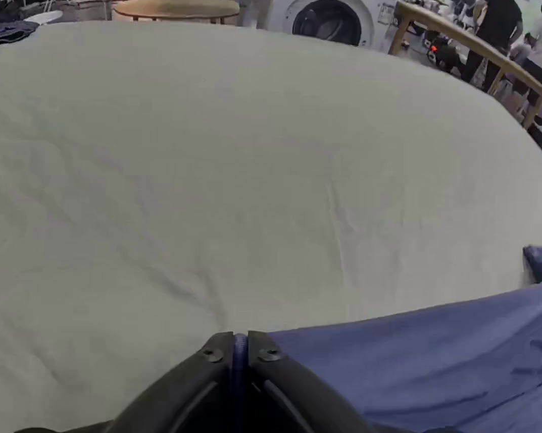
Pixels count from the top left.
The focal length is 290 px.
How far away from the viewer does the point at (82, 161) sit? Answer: 0.270m
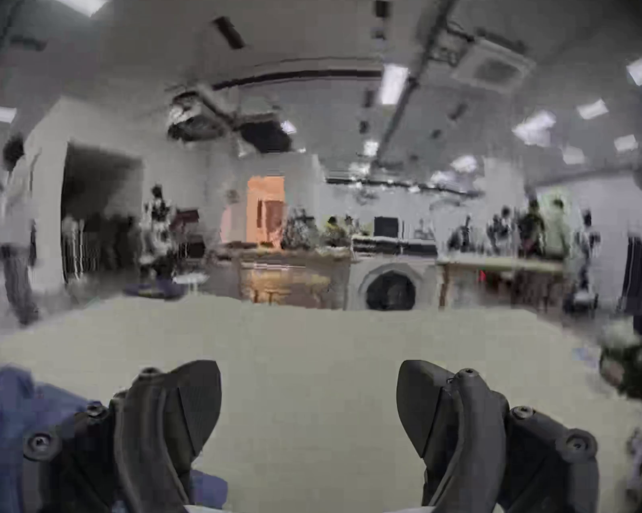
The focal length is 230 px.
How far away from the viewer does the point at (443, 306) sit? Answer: 1.480m
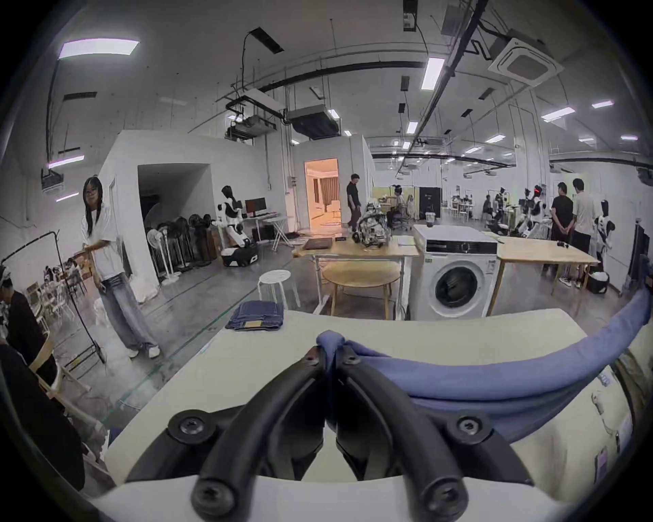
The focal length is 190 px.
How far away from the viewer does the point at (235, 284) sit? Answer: 2.815m
